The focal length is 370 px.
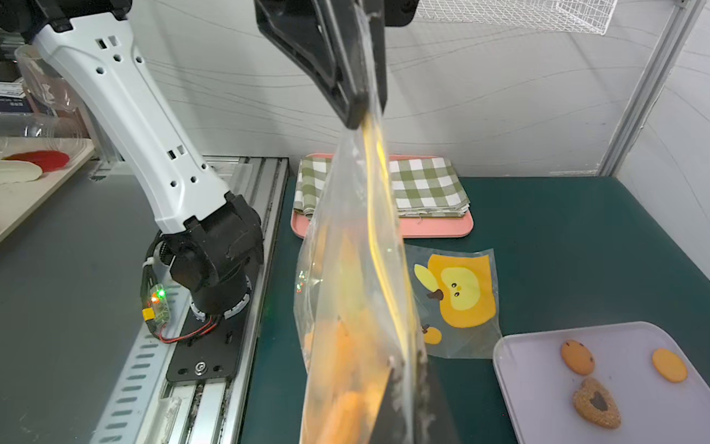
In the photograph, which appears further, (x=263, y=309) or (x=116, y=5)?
(x=263, y=309)

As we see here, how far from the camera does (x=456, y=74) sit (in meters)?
0.65

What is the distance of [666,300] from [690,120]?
324mm

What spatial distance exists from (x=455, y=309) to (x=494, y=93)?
1.314 feet

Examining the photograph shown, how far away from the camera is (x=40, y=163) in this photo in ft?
2.17

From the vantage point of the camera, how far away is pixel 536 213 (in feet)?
2.24

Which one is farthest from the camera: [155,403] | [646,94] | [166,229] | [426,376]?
[646,94]

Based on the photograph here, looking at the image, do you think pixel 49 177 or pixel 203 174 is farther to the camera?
pixel 49 177

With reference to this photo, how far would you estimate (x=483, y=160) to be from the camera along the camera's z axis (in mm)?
764

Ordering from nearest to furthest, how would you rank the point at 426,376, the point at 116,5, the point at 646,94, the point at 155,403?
1. the point at 426,376
2. the point at 116,5
3. the point at 155,403
4. the point at 646,94

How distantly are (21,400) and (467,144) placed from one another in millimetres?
712

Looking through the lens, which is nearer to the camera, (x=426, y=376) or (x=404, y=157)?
(x=426, y=376)

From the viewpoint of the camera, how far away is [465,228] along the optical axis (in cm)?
62.9

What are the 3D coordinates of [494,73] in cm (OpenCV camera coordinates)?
(26.7, -26.3, 64.5)

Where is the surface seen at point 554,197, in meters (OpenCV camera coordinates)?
(0.424, -0.048, 0.725)

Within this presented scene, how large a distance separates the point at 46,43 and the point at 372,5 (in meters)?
0.33

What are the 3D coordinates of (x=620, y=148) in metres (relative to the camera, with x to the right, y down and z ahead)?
(0.601, -0.153, 0.743)

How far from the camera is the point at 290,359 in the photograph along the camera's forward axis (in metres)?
0.47

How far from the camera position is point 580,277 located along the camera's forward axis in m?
0.57

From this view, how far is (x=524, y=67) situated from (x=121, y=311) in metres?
0.72

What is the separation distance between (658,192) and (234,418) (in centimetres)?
82.1

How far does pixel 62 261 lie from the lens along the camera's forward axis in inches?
22.20

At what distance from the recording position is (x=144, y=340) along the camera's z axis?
1.598 ft
